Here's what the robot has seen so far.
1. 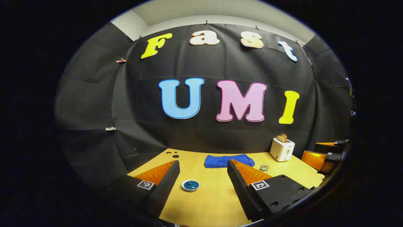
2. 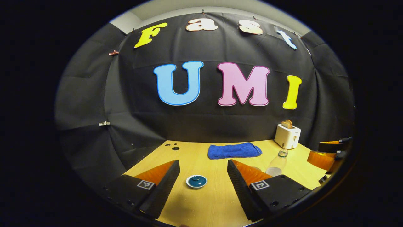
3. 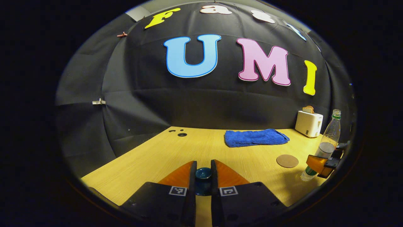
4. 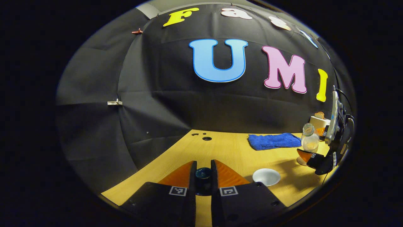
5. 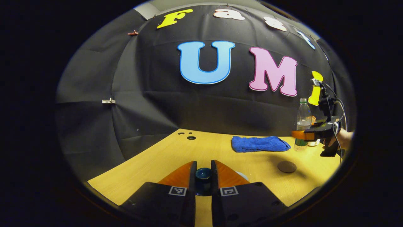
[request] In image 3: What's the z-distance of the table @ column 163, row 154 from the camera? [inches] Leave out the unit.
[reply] 13.4
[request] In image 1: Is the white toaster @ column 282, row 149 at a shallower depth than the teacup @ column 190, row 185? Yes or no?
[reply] No.
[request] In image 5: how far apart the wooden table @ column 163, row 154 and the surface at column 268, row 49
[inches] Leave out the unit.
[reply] 33.2
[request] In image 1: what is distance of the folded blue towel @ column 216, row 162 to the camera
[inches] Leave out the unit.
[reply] 24.3
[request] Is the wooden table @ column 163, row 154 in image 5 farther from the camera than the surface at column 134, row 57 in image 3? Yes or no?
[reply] No.
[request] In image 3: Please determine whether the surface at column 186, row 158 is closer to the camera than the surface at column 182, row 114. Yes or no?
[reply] Yes.
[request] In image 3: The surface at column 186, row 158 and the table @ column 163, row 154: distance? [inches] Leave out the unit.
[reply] 3.6
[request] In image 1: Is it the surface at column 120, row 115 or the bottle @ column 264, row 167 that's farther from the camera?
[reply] surface at column 120, row 115
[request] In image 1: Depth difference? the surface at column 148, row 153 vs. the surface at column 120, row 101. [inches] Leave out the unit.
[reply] 5.5
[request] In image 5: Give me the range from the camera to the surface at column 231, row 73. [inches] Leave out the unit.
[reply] 19.2
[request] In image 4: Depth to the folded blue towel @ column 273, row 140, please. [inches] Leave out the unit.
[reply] 16.5
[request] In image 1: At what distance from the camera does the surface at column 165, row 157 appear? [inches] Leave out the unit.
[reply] 27.8
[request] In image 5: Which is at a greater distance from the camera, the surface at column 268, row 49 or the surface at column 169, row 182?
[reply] surface at column 268, row 49
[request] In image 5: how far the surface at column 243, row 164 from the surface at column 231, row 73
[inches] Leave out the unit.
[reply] 19.8
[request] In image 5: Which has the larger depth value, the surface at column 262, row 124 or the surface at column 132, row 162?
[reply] surface at column 262, row 124
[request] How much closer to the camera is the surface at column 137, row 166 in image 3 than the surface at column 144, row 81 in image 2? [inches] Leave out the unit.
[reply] 14.5
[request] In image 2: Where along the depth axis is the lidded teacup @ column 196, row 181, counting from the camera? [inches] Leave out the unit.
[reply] 12.3
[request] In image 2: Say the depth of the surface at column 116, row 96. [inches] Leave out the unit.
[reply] 23.5
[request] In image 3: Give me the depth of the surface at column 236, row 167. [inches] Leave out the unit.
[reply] 10.5
